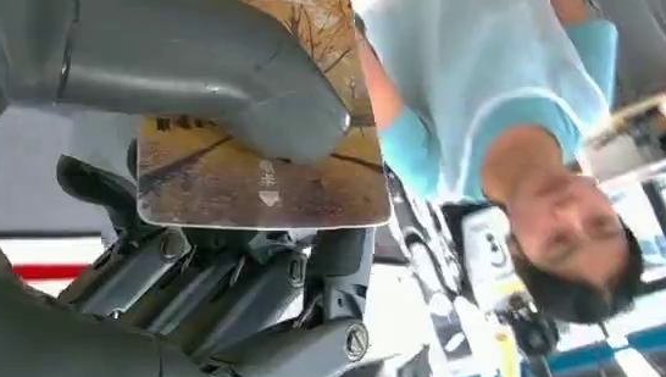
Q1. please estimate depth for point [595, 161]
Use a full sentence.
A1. The range from the camera to point [595, 161] is 286.9 cm.

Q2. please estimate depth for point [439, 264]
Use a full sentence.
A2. The range from the camera to point [439, 264] is 213.7 cm.

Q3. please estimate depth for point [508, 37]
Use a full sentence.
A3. The range from the camera to point [508, 37] is 86.5 cm.

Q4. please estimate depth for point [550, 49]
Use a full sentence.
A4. The range from the camera to point [550, 49] is 85.7 cm.

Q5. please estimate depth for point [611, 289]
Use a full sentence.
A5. The range from the camera to point [611, 289] is 75.4 cm.

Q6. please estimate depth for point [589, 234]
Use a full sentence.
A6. The range from the camera to point [589, 234] is 74.8 cm.

